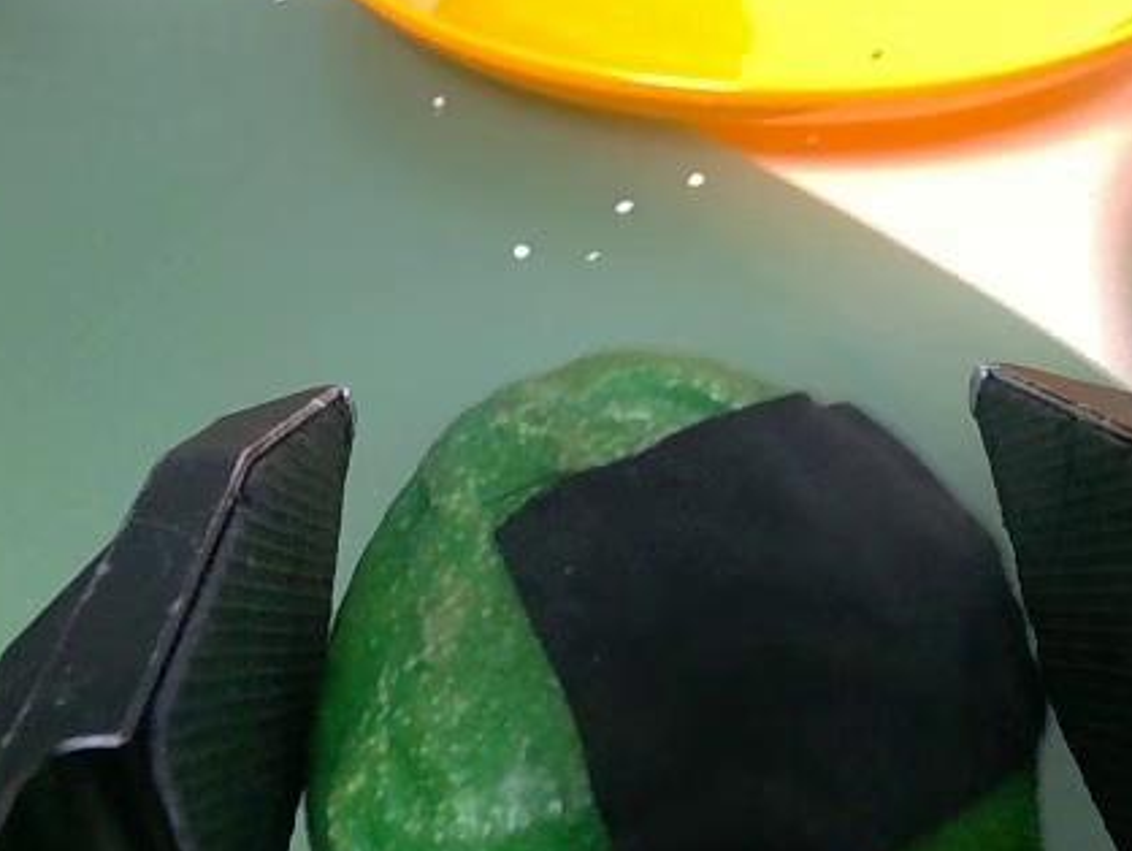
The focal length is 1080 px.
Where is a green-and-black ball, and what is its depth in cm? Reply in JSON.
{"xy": [681, 765], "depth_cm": 6.6}
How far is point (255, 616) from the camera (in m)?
0.074
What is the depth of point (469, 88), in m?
0.197
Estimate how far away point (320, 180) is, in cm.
18.2
